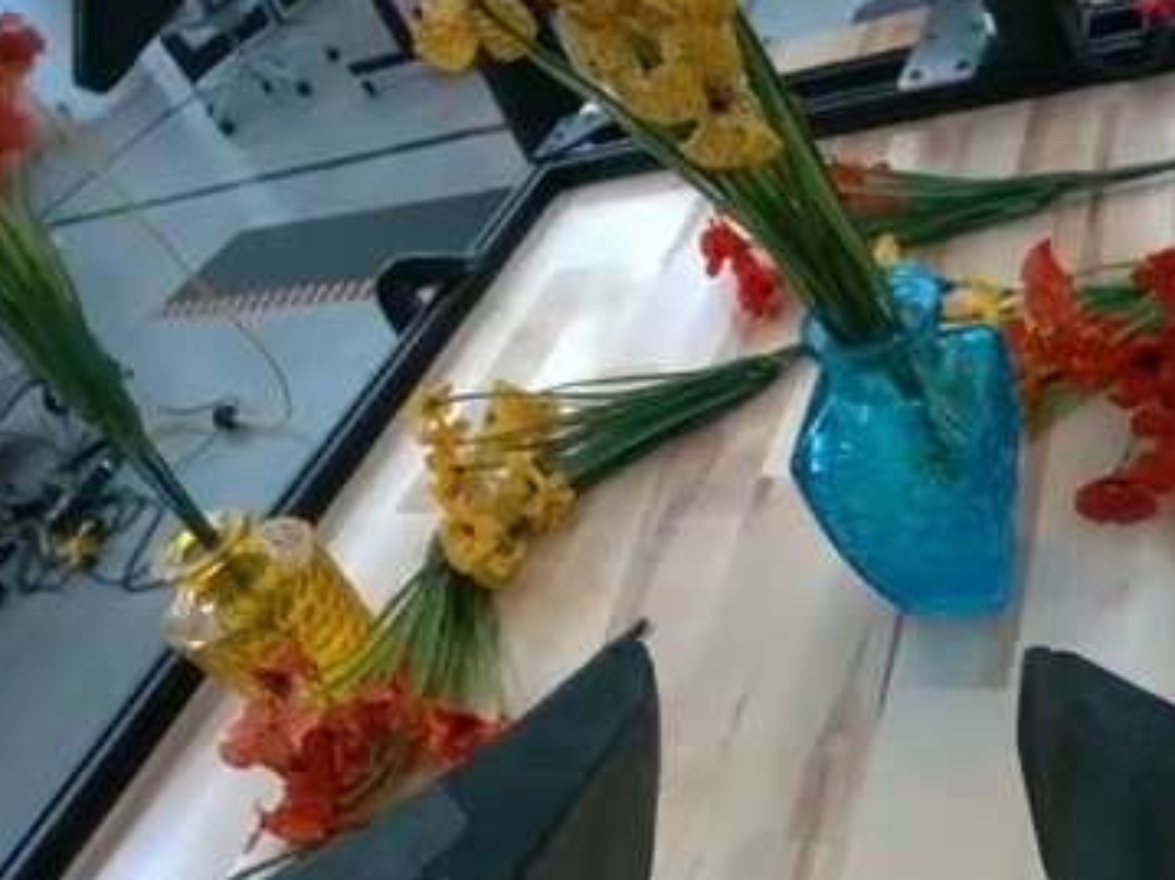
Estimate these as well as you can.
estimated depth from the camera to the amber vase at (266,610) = 17.4 inches
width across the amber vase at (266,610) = 2.7 inches
